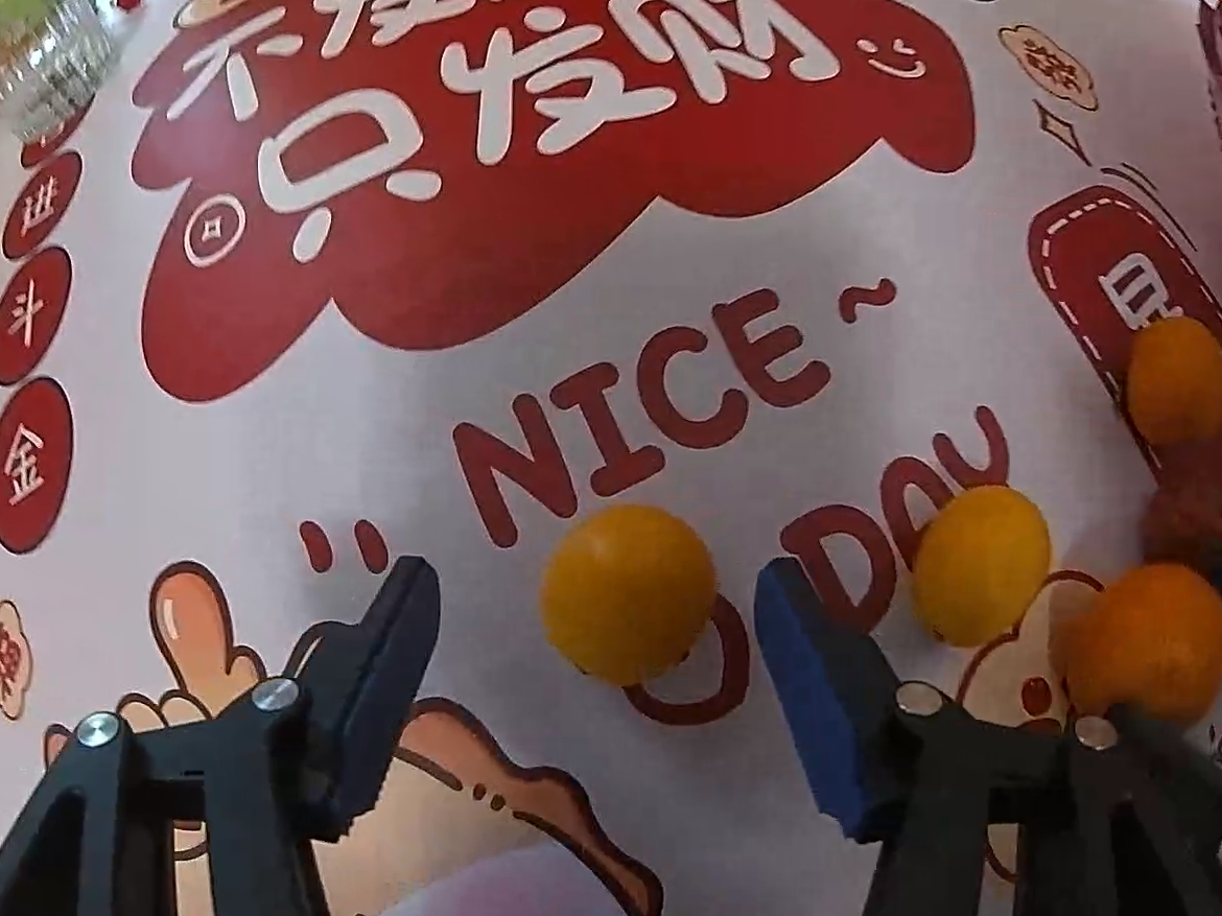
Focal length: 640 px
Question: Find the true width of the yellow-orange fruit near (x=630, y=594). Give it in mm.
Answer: 32 mm

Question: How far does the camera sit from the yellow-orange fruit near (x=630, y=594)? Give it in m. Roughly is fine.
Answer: 0.11 m

